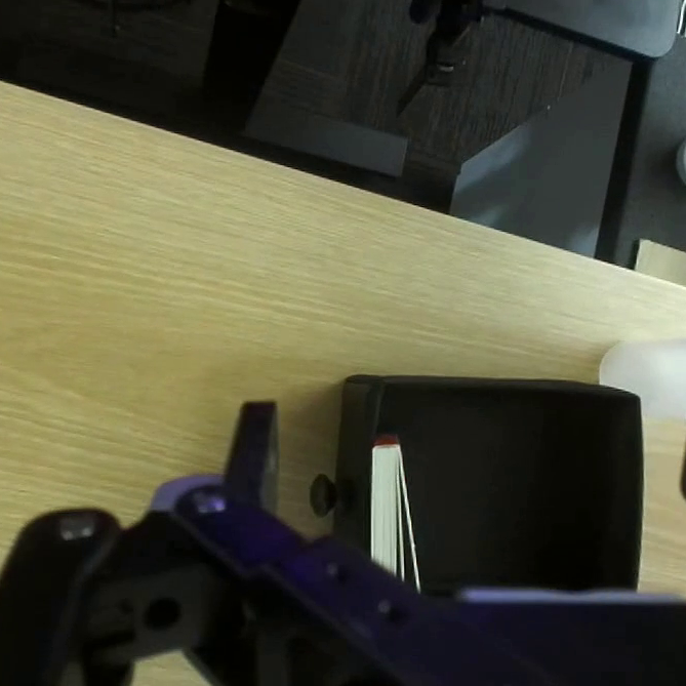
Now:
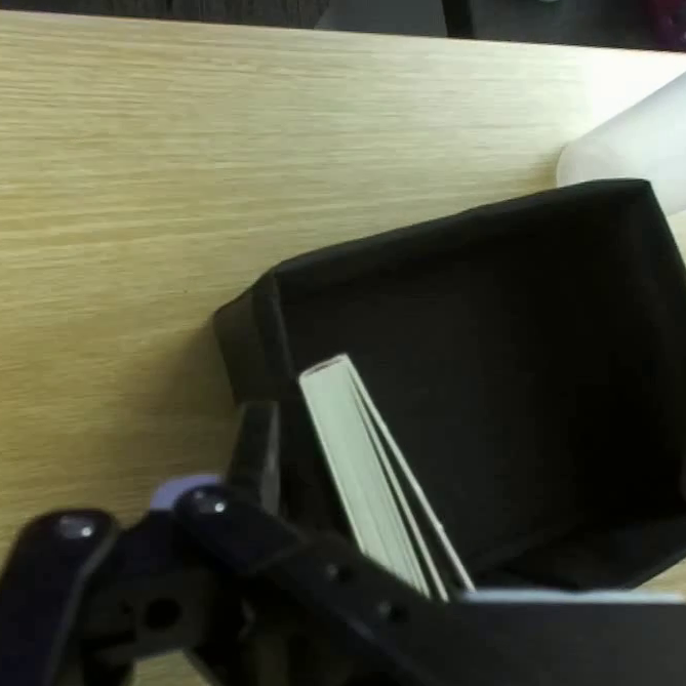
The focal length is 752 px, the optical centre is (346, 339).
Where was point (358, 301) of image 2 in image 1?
[434, 401]
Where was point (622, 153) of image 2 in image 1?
[651, 370]
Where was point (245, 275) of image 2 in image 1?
[372, 362]
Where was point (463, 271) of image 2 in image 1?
[510, 404]
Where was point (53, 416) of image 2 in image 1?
[238, 406]
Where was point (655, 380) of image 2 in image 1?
[605, 522]
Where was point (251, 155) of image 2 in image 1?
[403, 291]
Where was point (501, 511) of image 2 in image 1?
[476, 563]
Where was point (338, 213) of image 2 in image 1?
[443, 342]
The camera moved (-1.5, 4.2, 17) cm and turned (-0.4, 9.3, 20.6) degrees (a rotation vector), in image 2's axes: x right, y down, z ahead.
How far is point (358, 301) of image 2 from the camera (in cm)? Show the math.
Match in image 1: (434, 401)
Lens distortion: small
Without the rotation = (434, 401) rotated by (0.4, -9.3, -20.6) degrees = (329, 382)
Shift in y = 382 − 301 = 81 px
Pixels from centre = 382 − 339 = 43 px
Depth = (focal length × move down − pixels from centre × move ahead) / shift = (752 × 4.2 − 43 × 17) / 81 = (3158.4 − 731) / 81 = 2427.4 / 81 = 30.0 cm
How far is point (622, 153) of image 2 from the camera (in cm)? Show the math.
Match in image 1: (651, 370)
Lens distortion: small
Without the rotation = (651, 370) rotated by (0.4, -9.3, -20.6) degrees = (510, 281)
Shift in y = 281 − 153 = 128 px
Pixels from centre = 281 − 339 = -58 px
Depth = (focal length × move down − pixels from centre × move ahead) / shift = (752 × 4.2 − (-58) × 17) / 128 = (3158.4 − (-986)) / 128 = 4144.4 / 128 = 32.4 cm
